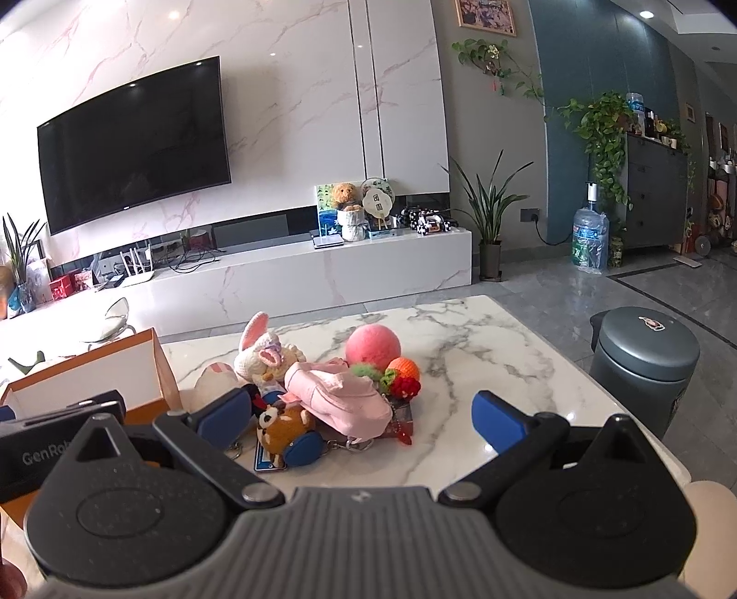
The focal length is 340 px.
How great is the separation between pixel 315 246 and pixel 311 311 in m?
0.32

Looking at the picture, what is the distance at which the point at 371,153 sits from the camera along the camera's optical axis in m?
1.71

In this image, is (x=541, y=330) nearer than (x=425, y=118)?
Yes

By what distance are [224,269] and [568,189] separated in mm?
2259

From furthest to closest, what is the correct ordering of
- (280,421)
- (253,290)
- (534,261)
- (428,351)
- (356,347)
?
(534,261) → (253,290) → (428,351) → (356,347) → (280,421)

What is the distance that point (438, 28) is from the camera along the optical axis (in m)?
1.49

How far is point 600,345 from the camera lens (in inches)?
22.73

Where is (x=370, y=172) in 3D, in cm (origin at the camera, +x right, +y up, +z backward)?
(3.9, 73.9, -175.3)

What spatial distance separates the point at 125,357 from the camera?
42.5 centimetres

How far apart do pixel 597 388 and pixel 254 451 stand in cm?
46.3

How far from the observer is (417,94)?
1.62 m

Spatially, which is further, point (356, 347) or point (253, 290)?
point (253, 290)

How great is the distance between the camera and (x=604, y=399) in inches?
14.74

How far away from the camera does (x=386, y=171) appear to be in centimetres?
176.6

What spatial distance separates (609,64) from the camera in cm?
163.9

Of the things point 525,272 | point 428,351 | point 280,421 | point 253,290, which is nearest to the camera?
point 280,421

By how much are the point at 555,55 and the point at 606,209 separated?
1.16 metres

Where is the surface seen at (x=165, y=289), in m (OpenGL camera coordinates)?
(-0.976, 0.103, -1.508)

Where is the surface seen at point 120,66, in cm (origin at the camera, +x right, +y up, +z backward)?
(-134.2, 135.3, -118.1)

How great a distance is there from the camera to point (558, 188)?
2.01 meters

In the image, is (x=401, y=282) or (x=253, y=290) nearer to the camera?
(x=253, y=290)

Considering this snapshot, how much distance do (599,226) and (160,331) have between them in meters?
2.63

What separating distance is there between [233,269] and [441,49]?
5.571ft
